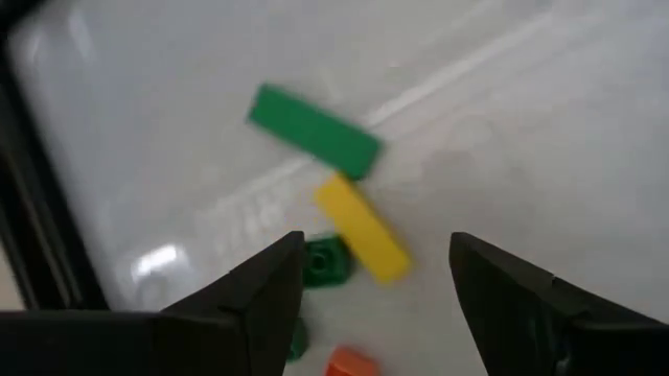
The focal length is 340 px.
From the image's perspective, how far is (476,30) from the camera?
0.674ft

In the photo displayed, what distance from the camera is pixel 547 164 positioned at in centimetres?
19.9

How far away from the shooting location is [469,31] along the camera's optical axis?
20.7 cm

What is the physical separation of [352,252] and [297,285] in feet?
0.464

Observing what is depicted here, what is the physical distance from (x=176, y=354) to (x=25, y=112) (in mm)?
405

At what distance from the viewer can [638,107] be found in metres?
0.184

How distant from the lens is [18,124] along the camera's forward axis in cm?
31.1

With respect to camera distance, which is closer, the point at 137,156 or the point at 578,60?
the point at 578,60

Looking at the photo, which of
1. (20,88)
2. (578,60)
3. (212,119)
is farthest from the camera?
(20,88)

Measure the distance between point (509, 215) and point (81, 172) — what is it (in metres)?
0.355

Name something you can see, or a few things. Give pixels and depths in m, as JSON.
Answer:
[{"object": "long green block", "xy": [313, 132], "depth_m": 0.221}, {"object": "yellow block", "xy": [360, 227], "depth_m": 0.216}, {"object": "small green block", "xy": [325, 260], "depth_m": 0.219}]

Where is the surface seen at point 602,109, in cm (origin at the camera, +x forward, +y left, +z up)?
(18.9, -15.0, 4.7)

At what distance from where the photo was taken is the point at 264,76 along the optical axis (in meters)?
0.248

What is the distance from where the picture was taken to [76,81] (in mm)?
302

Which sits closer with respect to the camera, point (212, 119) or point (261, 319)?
point (261, 319)

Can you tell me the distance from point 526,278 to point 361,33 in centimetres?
19.9

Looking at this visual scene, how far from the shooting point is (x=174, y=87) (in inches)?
10.69

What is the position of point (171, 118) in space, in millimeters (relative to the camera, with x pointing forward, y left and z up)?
(274, 135, 60)
